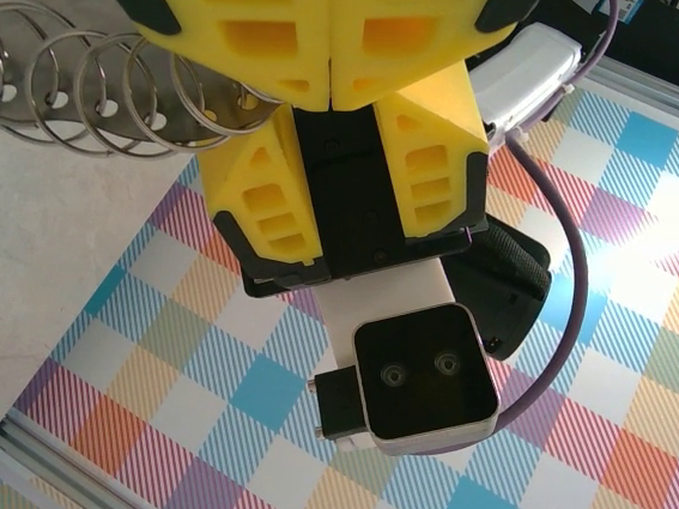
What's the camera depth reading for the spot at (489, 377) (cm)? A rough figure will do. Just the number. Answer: 15
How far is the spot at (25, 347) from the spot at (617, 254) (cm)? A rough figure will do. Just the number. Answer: 89
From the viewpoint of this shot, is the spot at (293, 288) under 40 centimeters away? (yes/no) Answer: Yes
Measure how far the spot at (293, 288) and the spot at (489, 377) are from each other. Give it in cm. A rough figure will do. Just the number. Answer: 8
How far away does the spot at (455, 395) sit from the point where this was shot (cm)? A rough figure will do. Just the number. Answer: 15
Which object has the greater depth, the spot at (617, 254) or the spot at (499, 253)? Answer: spot at (617, 254)
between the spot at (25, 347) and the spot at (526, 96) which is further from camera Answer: spot at (25, 347)
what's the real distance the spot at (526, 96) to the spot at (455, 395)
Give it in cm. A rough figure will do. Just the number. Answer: 27
